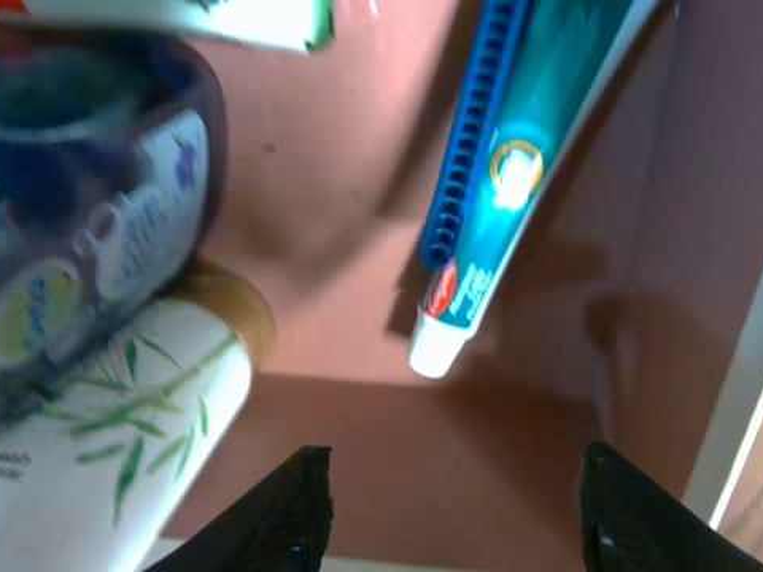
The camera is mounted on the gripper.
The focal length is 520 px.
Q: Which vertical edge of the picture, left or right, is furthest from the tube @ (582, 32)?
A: Left
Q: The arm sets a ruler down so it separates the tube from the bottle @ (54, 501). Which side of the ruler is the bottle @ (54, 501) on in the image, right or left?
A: Left
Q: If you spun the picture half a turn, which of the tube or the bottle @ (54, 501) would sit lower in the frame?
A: The tube
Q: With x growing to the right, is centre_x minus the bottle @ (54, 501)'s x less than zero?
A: No
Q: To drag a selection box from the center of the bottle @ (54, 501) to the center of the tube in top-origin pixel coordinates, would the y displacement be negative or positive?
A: Negative
